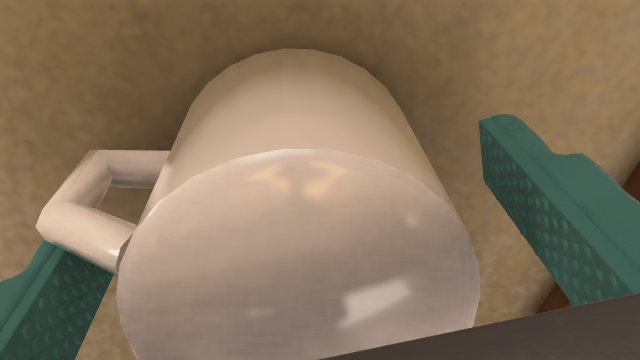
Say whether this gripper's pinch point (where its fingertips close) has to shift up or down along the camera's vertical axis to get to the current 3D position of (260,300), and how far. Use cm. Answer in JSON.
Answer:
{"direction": "down", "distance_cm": 2.0}

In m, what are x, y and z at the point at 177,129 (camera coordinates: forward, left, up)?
(0.170, 0.046, 0.016)

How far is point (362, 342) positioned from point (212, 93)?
75 millimetres

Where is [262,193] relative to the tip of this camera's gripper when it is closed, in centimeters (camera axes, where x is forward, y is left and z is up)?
(-5.9, 0.2, 0.2)

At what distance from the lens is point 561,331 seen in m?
0.061

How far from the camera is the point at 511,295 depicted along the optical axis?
0.695ft

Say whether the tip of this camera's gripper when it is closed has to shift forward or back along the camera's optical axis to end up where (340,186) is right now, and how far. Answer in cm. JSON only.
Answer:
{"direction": "back", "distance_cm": 5.8}

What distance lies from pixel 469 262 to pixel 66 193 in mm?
94

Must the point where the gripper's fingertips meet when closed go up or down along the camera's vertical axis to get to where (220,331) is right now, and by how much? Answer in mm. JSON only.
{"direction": "down", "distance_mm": 27}

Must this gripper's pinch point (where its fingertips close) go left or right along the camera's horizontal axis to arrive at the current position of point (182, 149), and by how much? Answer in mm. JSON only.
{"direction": "left", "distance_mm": 22}

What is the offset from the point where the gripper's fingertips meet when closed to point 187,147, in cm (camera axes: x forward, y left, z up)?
(-3.9, 2.0, 1.1)

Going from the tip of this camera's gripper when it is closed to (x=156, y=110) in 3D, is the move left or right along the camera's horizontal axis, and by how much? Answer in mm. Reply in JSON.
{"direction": "left", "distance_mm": 43}

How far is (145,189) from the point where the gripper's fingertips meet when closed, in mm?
58

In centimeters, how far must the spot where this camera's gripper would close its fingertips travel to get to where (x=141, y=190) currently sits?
5.9

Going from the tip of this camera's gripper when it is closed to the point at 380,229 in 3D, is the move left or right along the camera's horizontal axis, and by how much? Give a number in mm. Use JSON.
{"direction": "right", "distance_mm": 20}

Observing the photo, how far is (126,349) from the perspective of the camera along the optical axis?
0.214 m

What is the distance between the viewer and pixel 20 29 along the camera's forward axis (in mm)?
153

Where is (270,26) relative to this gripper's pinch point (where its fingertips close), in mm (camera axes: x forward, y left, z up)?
(4, 6, 50)

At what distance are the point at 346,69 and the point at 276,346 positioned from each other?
7.6 centimetres

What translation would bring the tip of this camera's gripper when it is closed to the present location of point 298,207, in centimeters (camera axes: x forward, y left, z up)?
(-5.7, -0.5, -0.1)
